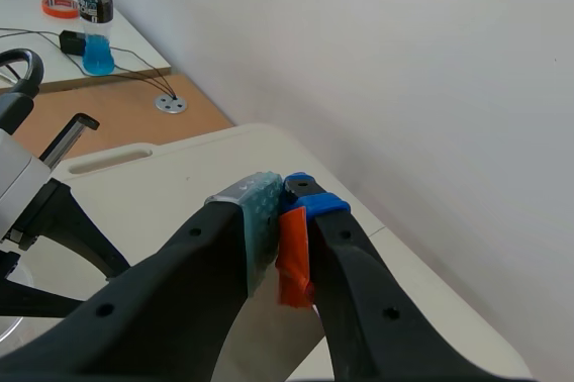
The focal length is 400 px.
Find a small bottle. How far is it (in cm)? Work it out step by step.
Position in the image: (95, 1)
Edge pixels: (83, 24), (110, 23)
Span in the image = √((110 - 83)² + (24 - 23)²) = 27 px
Actual span ≈ 5.7 cm
Distance from the camera = focal length · actual span / span in the image = 400 · 5.7 / 27 = 84.4 cm
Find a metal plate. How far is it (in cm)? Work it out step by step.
Position in the image: (167, 104)
Edge pixels: (155, 103), (185, 103)
Span in the image = 185 - 155 = 30 px
Actual span ≈ 7.0 cm
Distance from the camera = focal length · actual span / span in the image = 400 · 7.0 / 30 = 93.3 cm
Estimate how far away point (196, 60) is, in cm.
101.3
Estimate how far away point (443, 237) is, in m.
0.672
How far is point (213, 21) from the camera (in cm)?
91.1
